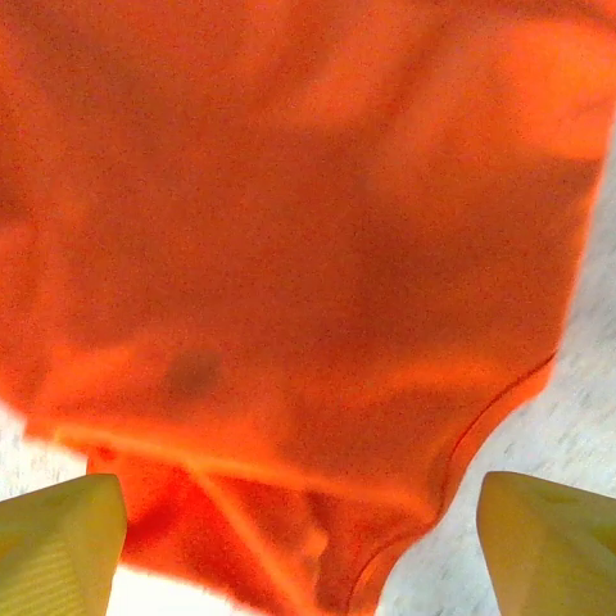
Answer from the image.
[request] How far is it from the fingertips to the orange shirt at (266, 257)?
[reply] 15.9 cm in a straight line.
